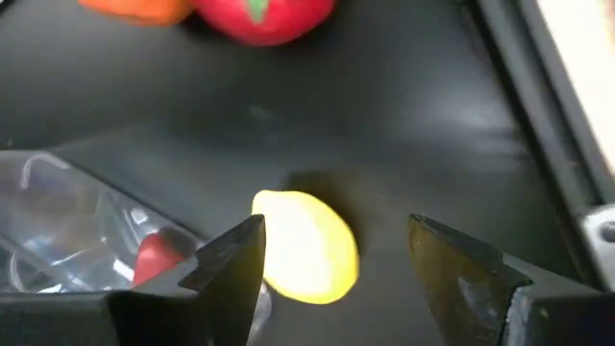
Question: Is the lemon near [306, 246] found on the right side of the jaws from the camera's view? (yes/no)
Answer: no

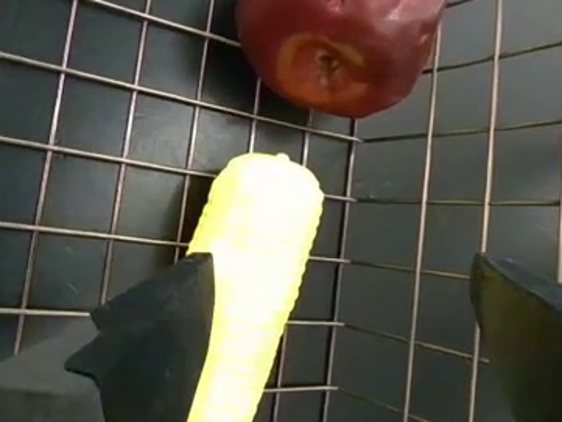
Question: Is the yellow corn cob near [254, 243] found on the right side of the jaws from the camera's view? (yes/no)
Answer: no

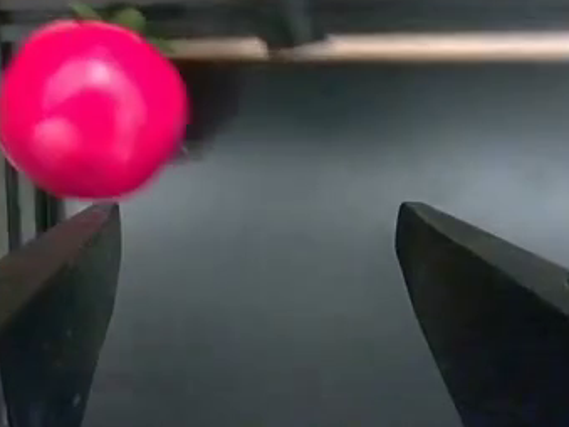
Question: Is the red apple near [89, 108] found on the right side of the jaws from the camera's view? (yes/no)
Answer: no

